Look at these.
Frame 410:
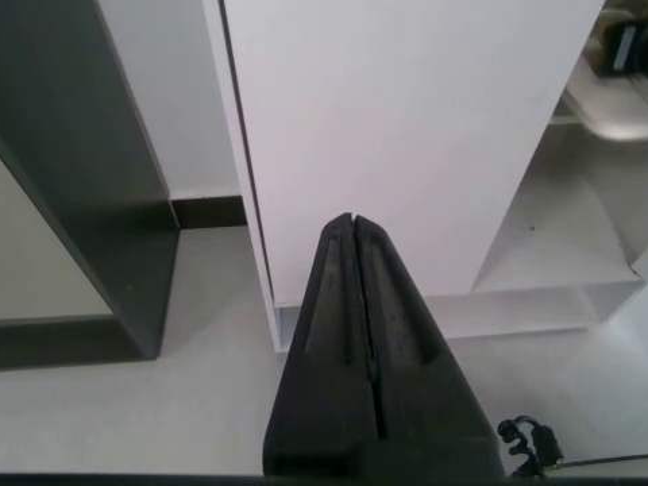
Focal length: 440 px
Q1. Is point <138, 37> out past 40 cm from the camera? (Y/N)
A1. Y

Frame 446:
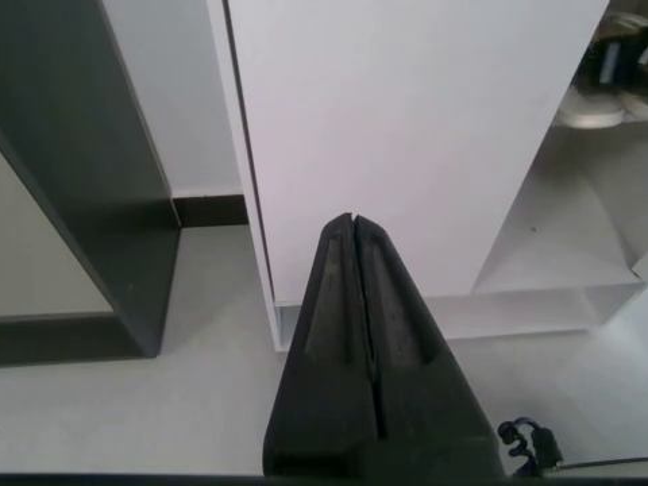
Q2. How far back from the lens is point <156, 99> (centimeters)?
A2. 63.5 cm

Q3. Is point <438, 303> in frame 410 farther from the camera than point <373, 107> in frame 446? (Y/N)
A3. Y

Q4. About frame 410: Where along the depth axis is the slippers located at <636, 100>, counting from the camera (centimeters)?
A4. 39.2 cm

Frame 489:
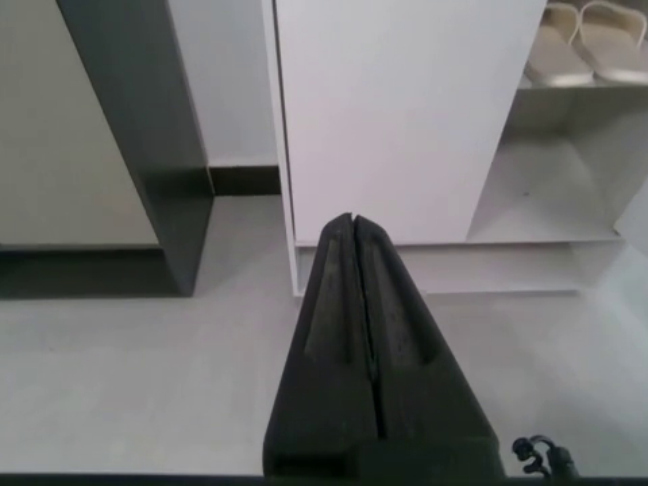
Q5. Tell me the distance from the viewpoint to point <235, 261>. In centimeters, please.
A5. 83.0 cm

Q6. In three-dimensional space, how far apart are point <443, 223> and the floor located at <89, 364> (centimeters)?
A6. 60.3 cm

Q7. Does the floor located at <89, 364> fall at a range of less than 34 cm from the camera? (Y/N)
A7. N

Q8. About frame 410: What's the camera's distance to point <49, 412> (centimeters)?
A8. 63.2 cm

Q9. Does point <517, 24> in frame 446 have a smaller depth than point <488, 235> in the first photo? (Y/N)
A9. Y

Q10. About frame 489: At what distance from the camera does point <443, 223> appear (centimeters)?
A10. 63.3 cm

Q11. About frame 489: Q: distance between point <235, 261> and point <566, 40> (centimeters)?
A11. 62.3 cm

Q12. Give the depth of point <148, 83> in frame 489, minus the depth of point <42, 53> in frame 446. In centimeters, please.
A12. 18.3 cm

